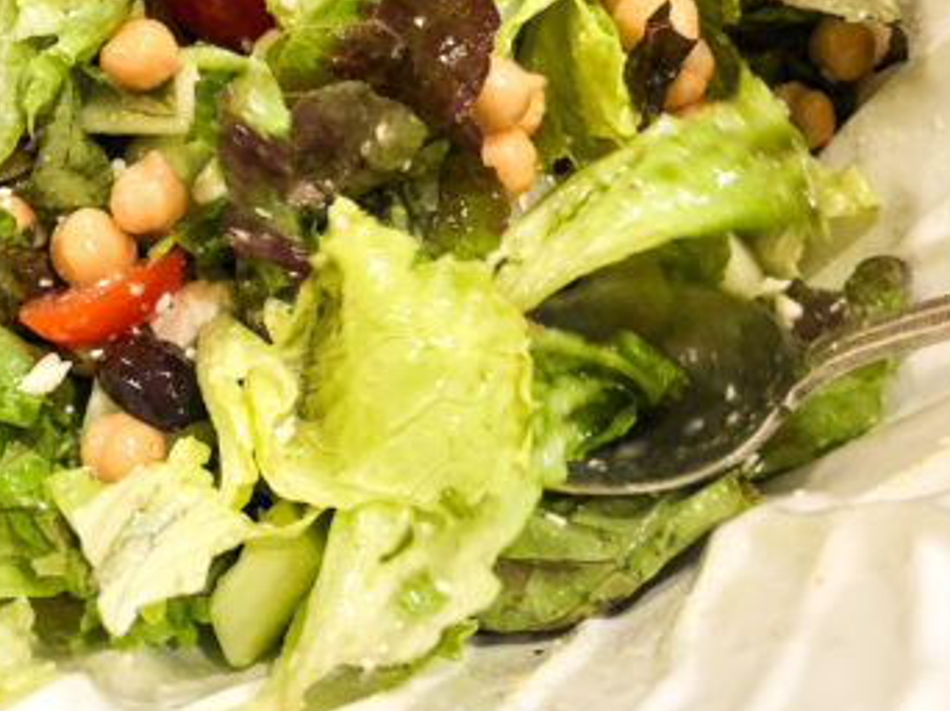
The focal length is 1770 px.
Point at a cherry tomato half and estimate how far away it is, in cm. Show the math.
Pixel: (104, 304)
Opposite edges: (31, 331), (181, 276)
Size in pixels = sqrt((181 - 31)**2 + (331 - 276)**2) = 160 px
True size ~ 2.4 cm
Depth = focal length * true size / size in pixels = 1770 * 2.4 / 160 = 26.6 cm
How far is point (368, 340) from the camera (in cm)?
24.3
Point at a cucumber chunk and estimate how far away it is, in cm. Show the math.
Pixel: (262, 592)
Opposite edges: (223, 654), (309, 526)
Size in pixels = sqrt((309 - 223)**2 + (654 - 526)**2) = 154 px
True size ~ 2.2 cm
Depth = focal length * true size / size in pixels = 1770 * 2.2 / 154 = 25.3 cm
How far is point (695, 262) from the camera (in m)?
0.271
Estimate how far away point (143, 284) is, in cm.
26.9
